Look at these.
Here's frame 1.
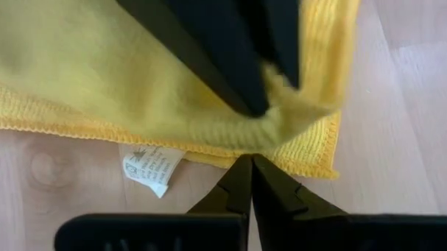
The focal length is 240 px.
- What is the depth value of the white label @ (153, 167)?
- 111 millimeters
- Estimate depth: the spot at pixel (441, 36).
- 118 millimeters
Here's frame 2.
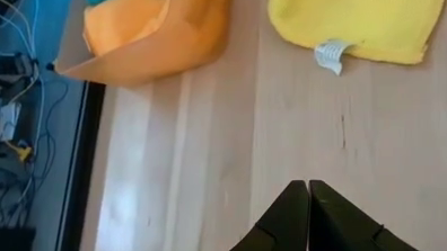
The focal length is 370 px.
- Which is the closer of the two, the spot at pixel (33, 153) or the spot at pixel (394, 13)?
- The spot at pixel (394, 13)
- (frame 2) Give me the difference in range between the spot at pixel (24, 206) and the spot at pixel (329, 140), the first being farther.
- 2480 millimeters
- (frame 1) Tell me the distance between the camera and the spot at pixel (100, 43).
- 118 millimeters
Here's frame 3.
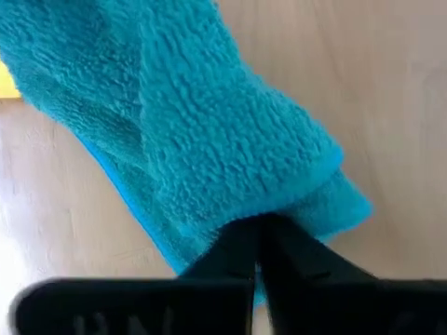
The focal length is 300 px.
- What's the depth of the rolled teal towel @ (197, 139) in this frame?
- 91 millimeters
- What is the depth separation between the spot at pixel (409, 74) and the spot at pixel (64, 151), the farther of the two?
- 56 millimeters
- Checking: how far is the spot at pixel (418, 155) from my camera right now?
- 92 millimeters
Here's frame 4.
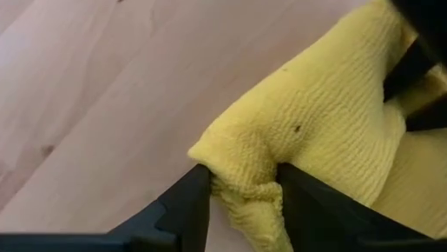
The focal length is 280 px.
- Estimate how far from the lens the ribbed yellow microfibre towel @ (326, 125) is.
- 103 millimeters
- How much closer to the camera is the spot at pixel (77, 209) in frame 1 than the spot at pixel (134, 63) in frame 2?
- 243 millimeters
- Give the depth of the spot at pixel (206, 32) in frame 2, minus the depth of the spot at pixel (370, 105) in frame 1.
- 200 millimeters
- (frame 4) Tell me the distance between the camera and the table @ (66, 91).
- 93 millimeters
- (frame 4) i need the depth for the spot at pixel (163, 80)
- 98 millimeters
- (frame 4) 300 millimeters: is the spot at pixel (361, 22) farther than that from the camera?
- No
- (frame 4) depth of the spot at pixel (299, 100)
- 101 millimeters
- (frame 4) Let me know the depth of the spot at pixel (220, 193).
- 101 millimeters
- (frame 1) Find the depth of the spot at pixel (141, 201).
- 108 millimeters
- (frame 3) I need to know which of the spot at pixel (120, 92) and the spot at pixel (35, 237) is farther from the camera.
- The spot at pixel (35, 237)
